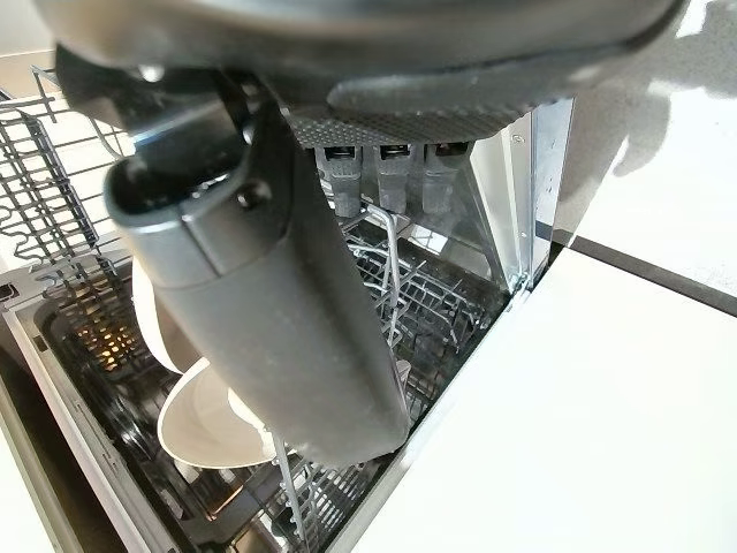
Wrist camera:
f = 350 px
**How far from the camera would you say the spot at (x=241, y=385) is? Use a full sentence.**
The picture puts the spot at (x=241, y=385) at a depth of 69 millimeters.

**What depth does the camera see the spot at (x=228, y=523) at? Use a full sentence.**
The distance between the lens and the spot at (x=228, y=523) is 325 millimeters.

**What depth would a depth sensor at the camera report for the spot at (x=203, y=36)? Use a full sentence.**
In this image, the depth of the spot at (x=203, y=36) is roughly 42 millimeters.

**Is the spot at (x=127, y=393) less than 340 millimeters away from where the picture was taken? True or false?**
false

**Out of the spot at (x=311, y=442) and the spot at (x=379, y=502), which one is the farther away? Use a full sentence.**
In this photo, of the spot at (x=311, y=442) and the spot at (x=379, y=502), the more distant one is the spot at (x=379, y=502).

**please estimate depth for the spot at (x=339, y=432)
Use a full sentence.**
The depth of the spot at (x=339, y=432) is 82 millimeters.

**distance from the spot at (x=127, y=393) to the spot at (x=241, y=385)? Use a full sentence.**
From the spot at (x=127, y=393) to the spot at (x=241, y=385) it is 466 millimeters.

